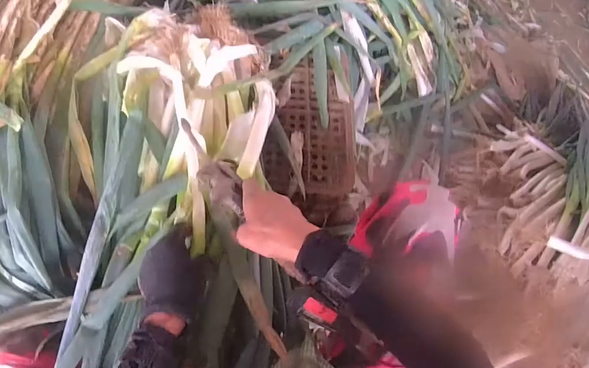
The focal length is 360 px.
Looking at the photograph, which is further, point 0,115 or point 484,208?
point 484,208

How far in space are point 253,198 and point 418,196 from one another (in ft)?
0.69

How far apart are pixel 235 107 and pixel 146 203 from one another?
241 millimetres

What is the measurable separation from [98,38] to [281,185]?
1.674 feet

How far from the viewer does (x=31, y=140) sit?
0.48m

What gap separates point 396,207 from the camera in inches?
17.86

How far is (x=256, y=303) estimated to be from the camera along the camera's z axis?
426 millimetres

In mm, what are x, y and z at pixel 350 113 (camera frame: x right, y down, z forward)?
(116, -140, 708)

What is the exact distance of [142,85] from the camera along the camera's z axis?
57.5cm

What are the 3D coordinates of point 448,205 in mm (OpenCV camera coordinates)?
(202, 21, 433)

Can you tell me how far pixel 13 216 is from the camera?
41.0 centimetres

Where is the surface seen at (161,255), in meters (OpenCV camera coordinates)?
(-0.154, 0.083, 0.392)

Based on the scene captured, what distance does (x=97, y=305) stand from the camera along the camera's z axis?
1.347ft

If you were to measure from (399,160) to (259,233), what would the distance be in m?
0.72

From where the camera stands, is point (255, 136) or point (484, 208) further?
point (484, 208)

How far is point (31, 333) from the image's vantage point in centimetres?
38.7

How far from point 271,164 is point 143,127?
237 millimetres

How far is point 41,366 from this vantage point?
1.139 ft

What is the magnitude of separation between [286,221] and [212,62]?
13.96 inches

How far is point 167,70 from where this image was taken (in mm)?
588
